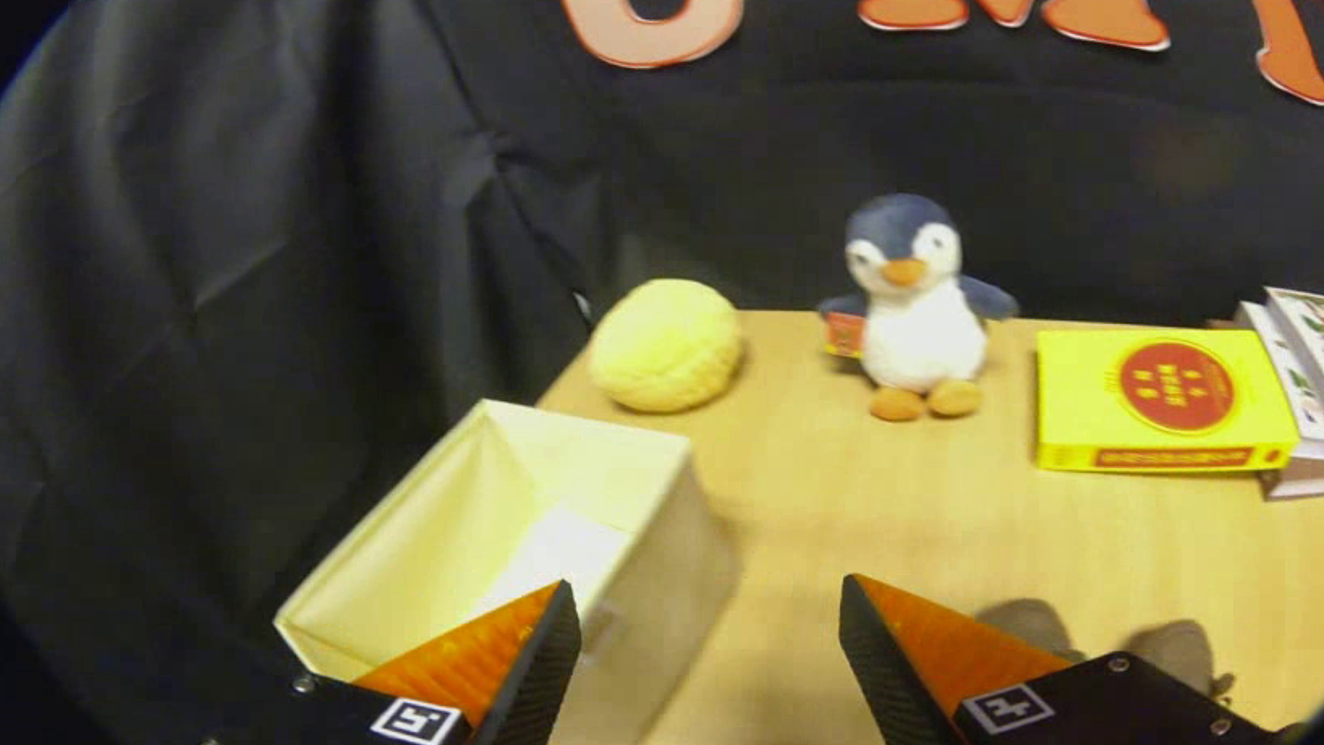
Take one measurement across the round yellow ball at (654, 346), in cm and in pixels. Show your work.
Real span ~ 16.0 cm
Edge pixels: (588, 346), (745, 346)
Apparent span = 745 - 588 = 157 px
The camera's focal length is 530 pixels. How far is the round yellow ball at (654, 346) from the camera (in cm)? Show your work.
Distance from the camera = focal length * real span / apparent span = 530 * 16.0 / 157 = 54.0 cm
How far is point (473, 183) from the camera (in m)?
0.827
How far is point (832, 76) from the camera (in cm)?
52.5
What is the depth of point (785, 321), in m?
0.655
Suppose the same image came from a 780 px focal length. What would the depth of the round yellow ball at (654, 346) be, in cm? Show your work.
Distance from the camera = focal length * real span / apparent span = 780 * 16.0 / 157 = 79.5 cm
